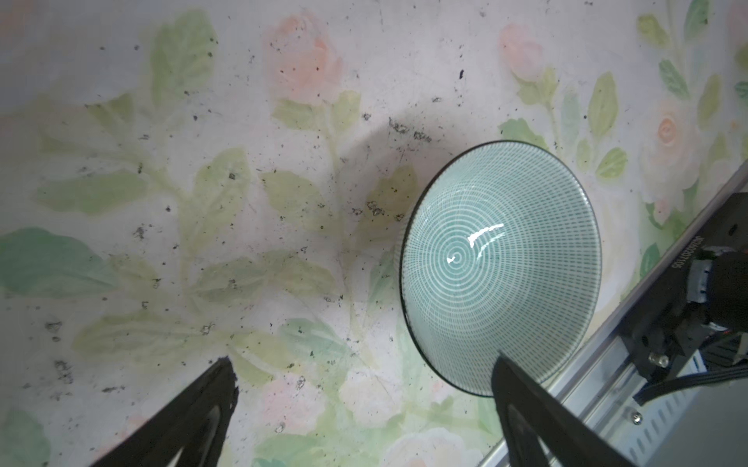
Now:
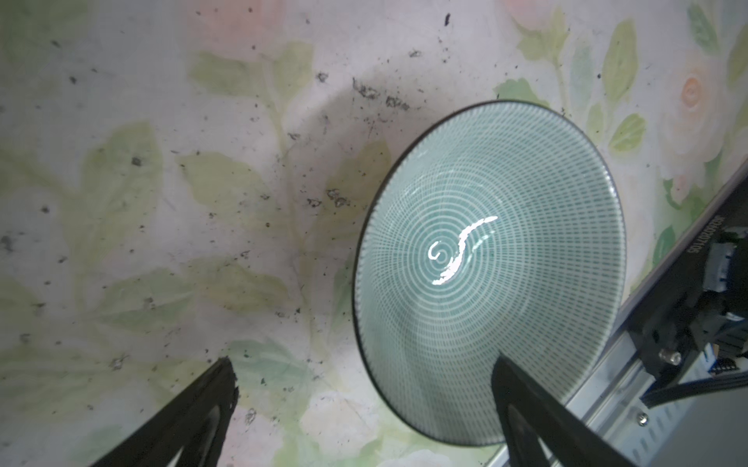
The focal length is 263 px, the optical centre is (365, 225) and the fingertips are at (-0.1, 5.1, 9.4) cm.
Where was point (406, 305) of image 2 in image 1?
[429, 295]
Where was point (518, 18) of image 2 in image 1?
[517, 72]
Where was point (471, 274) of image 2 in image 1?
[481, 274]
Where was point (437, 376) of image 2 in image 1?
[455, 349]
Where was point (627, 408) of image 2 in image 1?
[621, 408]
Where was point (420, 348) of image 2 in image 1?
[442, 329]
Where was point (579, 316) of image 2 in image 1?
[567, 305]
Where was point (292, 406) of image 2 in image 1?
[333, 377]
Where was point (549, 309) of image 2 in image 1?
[544, 300]
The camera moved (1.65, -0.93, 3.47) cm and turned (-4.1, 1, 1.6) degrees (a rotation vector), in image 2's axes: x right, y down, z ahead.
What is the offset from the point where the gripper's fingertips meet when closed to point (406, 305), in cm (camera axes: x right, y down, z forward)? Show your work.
Match in image 1: (429, 295)
Lens distortion: small
With the camera's turn undone = (429, 295) rotated by (4.1, -1, -1.6) degrees = (425, 273)
Shift in y = 273 − 305 = -32 px
Pixels from centre = 273 − 225 = 48 px
Depth = (focal length × move down − pixels from centre × move ahead) / shift = (263 × (-0.93) − 48 × 3.47) / (-32) = (-244.59 − 166.56) / (-32) = -411.15 / (-32) = 12.8 cm
Right of the camera ≈ 2.0 cm
Down from the camera ≈ 3.7 cm
Offset = (right, down, depth) − fingertips = (2.0, 3.7, 12.8) − (-0.1, 5.1, 9.4) = (2.1, -1.4, 3.4) cm
Between the fingers? no
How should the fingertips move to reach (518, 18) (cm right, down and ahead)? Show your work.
Match in image 1: (517, 72)
Lens distortion: small
With the camera's turn undone = (517, 72) rotated by (4.1, -1, -1.6) degrees = (513, 43)
Shift in y = 43 − 18 = 25 px
Pixels from centre = 43 − 225 = -182 px
Depth = (focal length × move down − pixels from centre × move ahead) / shift = (263 × (-0.93) − (-182) × 3.47) / 25 = (-244.59 − (-631.54)) / 25 = 386.95 / 25 = 15.5 cm
Right of the camera ≈ 9.1 cm
Down from the camera ≈ -11.5 cm
Offset = (right, down, depth) − fingertips = (9.1, -11.5, 15.5) − (-0.1, 5.1, 9.4) = (9.2, -16.6, 6.1) cm
Between the fingers? no
